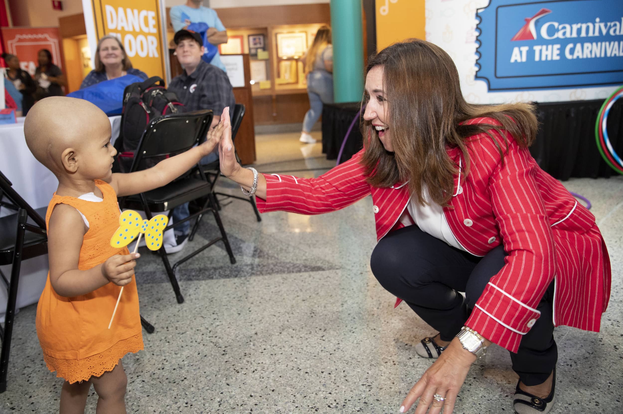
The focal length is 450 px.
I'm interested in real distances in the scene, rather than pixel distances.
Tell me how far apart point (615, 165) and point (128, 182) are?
3.82 m

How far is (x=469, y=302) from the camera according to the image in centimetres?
131

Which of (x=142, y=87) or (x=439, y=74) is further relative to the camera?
(x=142, y=87)

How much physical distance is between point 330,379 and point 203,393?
42 centimetres

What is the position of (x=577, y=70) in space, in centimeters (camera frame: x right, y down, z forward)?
(222, -114, 374)

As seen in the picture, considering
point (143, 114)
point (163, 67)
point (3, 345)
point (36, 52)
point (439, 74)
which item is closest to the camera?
point (439, 74)

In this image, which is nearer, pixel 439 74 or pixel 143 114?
pixel 439 74

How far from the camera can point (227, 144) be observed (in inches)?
51.1

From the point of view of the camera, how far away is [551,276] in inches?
40.2

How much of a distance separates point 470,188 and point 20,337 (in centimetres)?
186

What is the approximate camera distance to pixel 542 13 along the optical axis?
361 cm

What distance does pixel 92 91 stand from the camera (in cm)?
269

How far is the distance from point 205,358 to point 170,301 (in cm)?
57

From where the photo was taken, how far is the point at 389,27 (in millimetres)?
4602

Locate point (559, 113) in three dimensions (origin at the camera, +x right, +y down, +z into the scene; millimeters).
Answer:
(2107, -796, 3807)

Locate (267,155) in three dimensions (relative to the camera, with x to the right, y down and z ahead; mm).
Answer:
(-621, -728, 6359)

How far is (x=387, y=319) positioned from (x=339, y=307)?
0.75 ft

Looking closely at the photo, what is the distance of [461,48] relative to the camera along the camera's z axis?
381 centimetres

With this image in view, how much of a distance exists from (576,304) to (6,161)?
229 cm

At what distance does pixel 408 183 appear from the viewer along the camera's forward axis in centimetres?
136

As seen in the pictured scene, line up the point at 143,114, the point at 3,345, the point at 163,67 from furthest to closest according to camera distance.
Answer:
the point at 163,67, the point at 143,114, the point at 3,345

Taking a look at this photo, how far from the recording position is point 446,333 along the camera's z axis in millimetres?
1544

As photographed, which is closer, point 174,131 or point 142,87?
point 174,131
